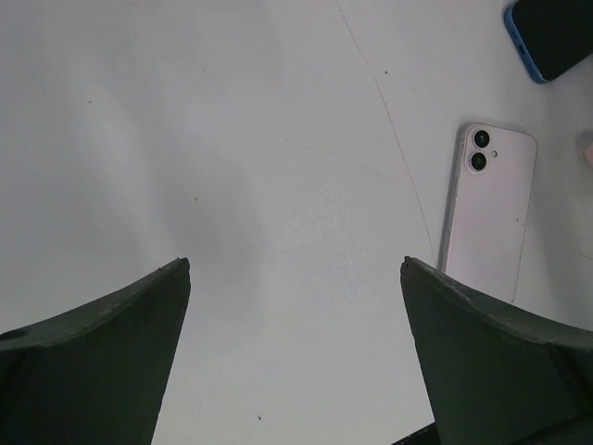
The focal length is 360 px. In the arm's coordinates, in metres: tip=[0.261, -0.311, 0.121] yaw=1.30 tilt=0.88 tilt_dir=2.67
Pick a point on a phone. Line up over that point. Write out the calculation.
Phone: pixel (495, 158)
Spot straight below the gripper: (259, 241)
Error right in the picture ~ 0.189 m
Error up in the picture ~ 0.062 m
Picture right, in the arm's axes = (cos(yaw), sin(yaw)) = (cos(1.30), sin(1.30)) = (0.267, 0.964)
Picture up, in the arm's axes = (-sin(yaw), cos(yaw)) = (-0.964, 0.267)
Move = error right * picture right + error up * picture up = 0.189 * (0.267, 0.964) + 0.062 * (-0.964, 0.267) = (-0.009, 0.199) m
Target = tip + move = (0.261, -0.311) + (-0.009, 0.199) = (0.252, -0.112) m
Length of the move = sqrt((-0.009)**2 + 0.199**2) = 0.199 m
Lined up before moving (within 0.02 m)? 0.199 >= 0.02, so no
